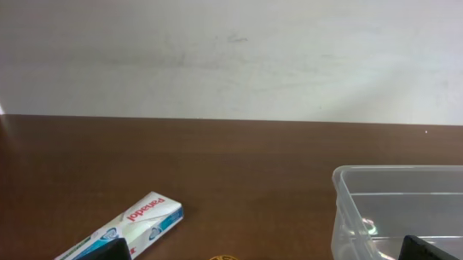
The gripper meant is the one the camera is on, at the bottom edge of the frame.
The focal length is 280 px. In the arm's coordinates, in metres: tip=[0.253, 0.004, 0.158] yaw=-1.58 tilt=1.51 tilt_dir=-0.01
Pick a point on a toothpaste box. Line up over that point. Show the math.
Toothpaste box: at (152, 216)
Going straight down, the gripper lands: below the image
Gap right in the image: about -0.125 m
Gap up in the image: about 0.170 m
Image right, in the arm's axes = (cos(yaw), sin(yaw)) = (cos(-1.58), sin(-1.58)) = (-0.009, -1.000)
Image up, in the arm's axes = (-sin(yaw), cos(yaw)) = (1.000, -0.009)
Move = gap right * image right + gap up * image up = -0.125 * (-0.009, -1.000) + 0.170 * (1.000, -0.009) = (0.171, 0.123) m
New position = tip + move = (0.253, 0.004) + (0.171, 0.123) = (0.424, 0.127) m
Distance to move = sqrt(0.171^2 + 0.123^2) = 0.211 m
Lined up to begin with (within 0.02 m)? 0.211 >= 0.02, so no
